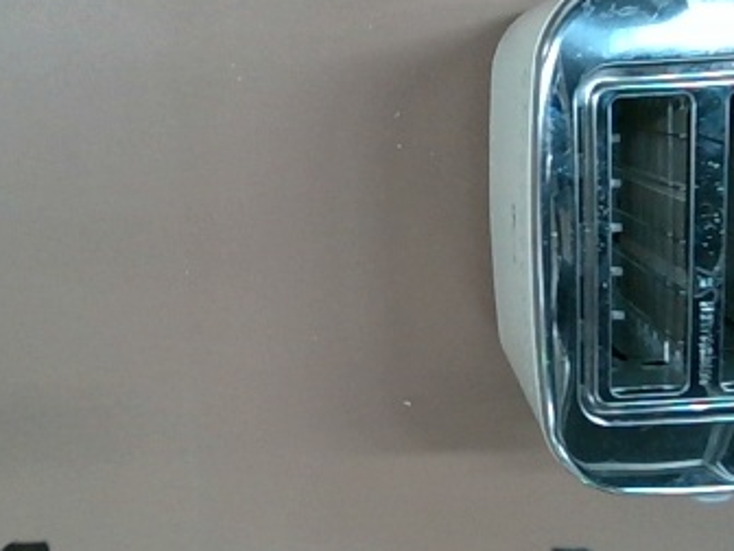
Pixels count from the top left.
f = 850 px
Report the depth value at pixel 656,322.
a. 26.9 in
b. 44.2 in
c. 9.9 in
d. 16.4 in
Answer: d. 16.4 in
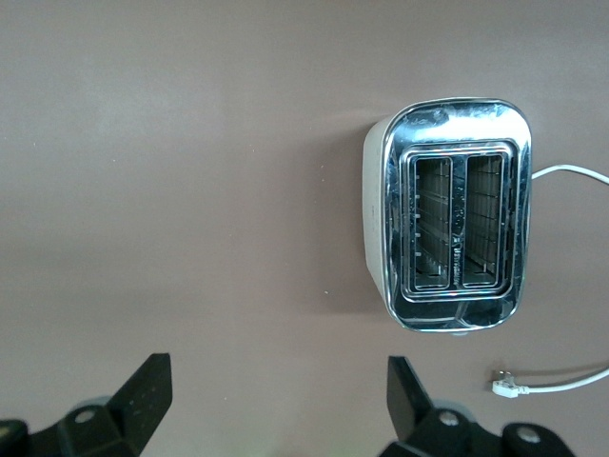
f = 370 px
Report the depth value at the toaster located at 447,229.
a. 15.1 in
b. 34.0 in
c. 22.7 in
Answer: a. 15.1 in
